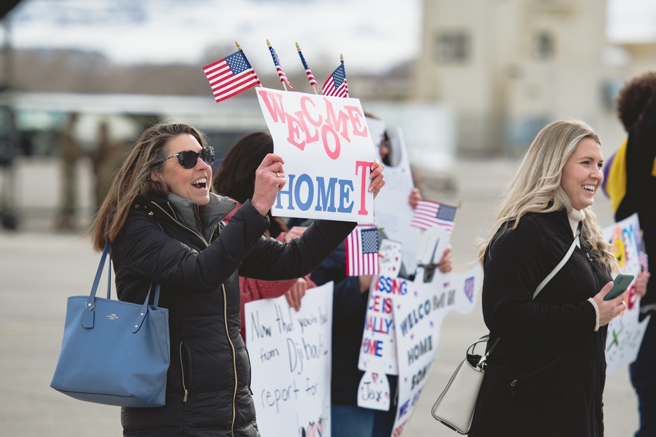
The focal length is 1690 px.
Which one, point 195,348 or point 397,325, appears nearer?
point 195,348

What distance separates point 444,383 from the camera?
13585 millimetres

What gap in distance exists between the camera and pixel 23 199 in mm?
45918

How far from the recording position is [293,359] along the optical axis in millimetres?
8024

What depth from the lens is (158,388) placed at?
557 centimetres

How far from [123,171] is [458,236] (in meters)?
27.7

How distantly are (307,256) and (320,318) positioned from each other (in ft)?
5.55

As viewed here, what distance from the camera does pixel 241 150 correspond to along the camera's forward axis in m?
7.77

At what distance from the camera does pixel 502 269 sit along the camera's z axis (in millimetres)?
6362

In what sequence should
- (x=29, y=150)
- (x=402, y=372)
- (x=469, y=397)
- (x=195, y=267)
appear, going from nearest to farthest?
(x=195, y=267) → (x=469, y=397) → (x=402, y=372) → (x=29, y=150)

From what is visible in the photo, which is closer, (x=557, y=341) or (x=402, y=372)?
(x=557, y=341)

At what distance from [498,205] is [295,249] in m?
1.01

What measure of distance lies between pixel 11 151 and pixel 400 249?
85.3 feet

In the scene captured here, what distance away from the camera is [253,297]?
776cm

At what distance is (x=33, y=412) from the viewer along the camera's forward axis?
1206 centimetres

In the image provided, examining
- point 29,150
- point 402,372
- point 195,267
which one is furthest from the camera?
point 29,150

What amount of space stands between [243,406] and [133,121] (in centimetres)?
4079

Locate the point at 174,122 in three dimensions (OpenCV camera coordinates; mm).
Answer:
(-578, -362, 6376)

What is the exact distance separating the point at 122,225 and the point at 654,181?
3.74 meters

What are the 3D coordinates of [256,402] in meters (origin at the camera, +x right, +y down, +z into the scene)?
(-0.32, 0.83, 7.61)

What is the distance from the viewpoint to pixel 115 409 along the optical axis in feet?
40.8

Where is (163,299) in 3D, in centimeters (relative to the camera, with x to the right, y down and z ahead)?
(-57, 28, 583)

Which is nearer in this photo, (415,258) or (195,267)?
(195,267)
